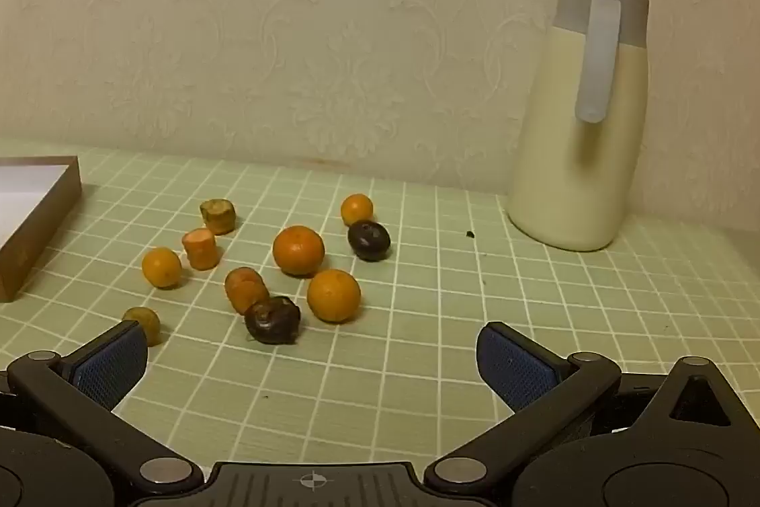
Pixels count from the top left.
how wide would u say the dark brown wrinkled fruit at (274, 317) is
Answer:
4 cm.
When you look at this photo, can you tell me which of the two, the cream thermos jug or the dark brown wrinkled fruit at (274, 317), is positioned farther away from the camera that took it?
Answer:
The cream thermos jug.
